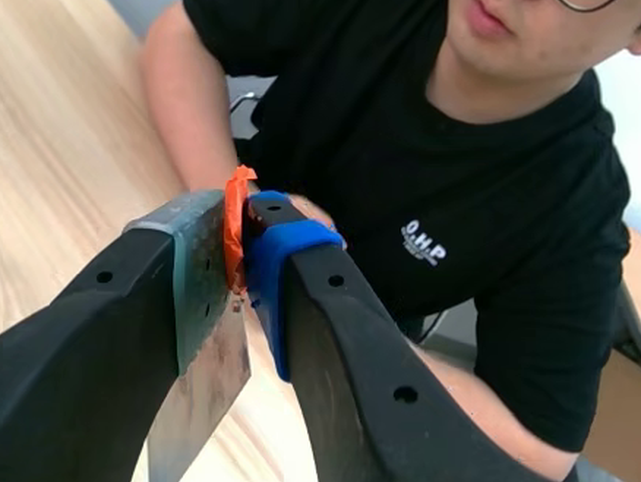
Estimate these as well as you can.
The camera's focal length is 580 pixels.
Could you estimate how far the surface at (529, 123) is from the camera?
556 mm.

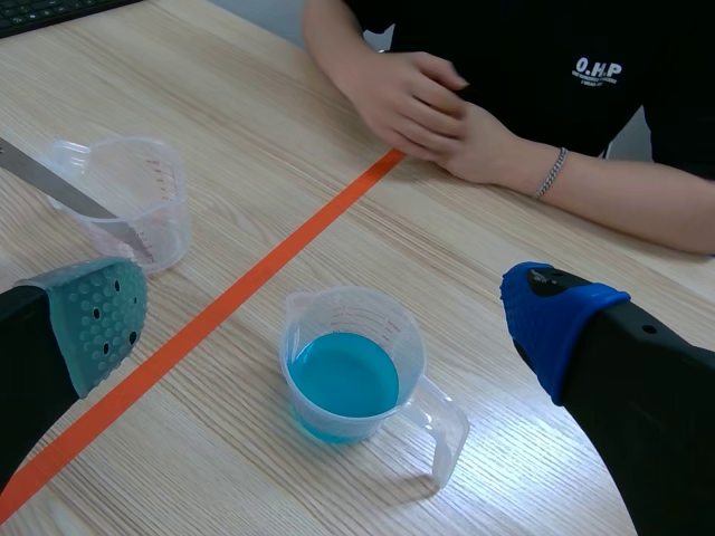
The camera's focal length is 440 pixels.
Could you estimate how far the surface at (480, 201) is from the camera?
506 mm.

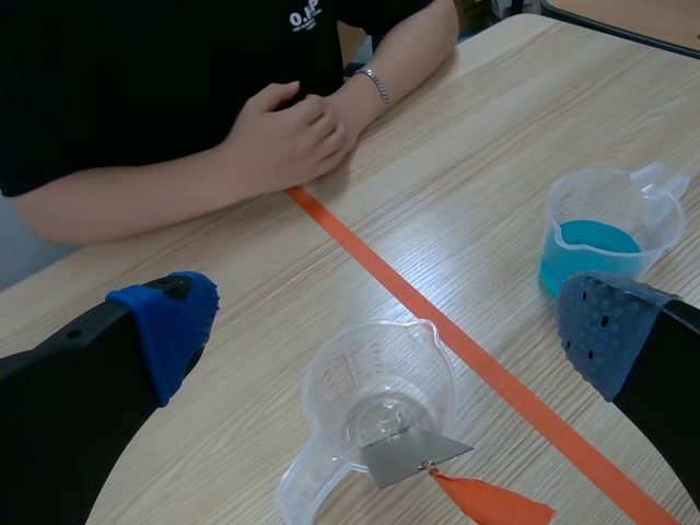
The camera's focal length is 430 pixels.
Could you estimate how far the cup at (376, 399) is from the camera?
342 mm.

